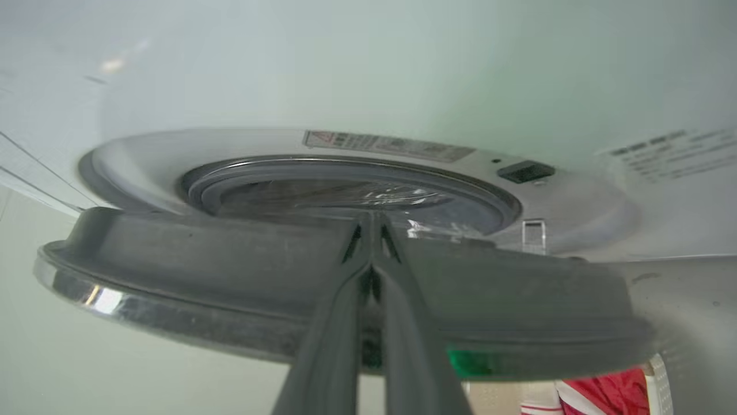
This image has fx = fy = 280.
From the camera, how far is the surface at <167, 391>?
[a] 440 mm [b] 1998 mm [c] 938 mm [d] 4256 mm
[a]
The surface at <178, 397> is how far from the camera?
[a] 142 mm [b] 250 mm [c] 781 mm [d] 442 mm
[d]
